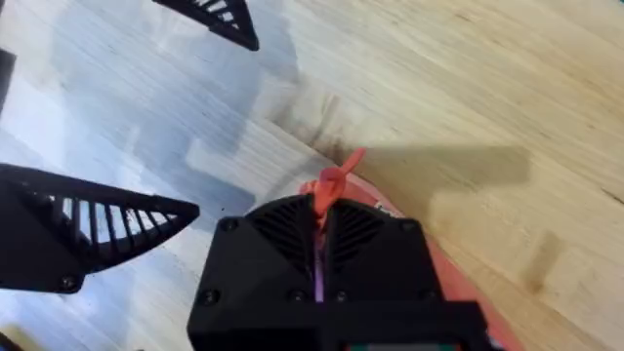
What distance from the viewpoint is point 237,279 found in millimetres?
117

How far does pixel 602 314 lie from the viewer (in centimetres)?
25.3

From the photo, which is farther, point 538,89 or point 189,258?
point 189,258

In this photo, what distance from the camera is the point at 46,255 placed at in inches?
5.72

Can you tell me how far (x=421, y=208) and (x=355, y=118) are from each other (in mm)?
85

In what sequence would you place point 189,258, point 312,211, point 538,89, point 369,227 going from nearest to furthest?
point 369,227 → point 312,211 → point 538,89 → point 189,258

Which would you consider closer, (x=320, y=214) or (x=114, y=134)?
(x=320, y=214)

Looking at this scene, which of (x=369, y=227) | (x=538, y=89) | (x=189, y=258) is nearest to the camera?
(x=369, y=227)

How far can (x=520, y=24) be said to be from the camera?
260 mm

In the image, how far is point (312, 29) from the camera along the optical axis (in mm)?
281

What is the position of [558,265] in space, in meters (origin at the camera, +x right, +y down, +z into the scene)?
(0.178, 0.065, 0.257)

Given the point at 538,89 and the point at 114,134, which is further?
the point at 114,134

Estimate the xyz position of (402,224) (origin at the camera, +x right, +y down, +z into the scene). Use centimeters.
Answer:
(3.5, 1.9, 13.9)

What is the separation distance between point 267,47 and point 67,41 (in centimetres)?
17.7

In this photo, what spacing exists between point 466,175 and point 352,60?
12.3 centimetres

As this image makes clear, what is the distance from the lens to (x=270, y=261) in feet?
0.405

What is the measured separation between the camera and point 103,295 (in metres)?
0.304

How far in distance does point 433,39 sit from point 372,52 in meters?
0.046

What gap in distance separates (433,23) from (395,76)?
0.049 m

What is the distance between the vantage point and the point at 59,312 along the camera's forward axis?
0.310 meters

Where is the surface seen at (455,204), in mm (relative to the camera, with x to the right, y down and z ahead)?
(107, 22, 266)

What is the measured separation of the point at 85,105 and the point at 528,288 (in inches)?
15.06

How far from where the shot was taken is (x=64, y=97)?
0.309m
